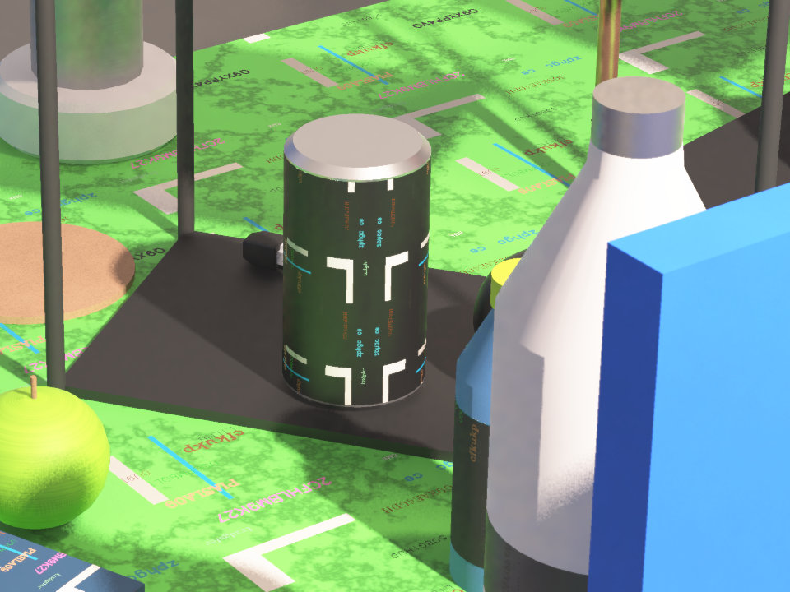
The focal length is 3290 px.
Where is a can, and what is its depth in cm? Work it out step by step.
Position in the image: (355, 261)
Edge pixels: (355, 409), (357, 114)
Span in pixels = √((357 - 355)² + (409 - 114)²) = 295 px
Actual span ≈ 13.4 cm
Distance from the camera = focal length · actual span / span in pixels = 3290 · 13.4 / 295 = 149.4 cm
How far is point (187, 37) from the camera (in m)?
1.606
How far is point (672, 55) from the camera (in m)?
1.886
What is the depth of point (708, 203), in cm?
168.8
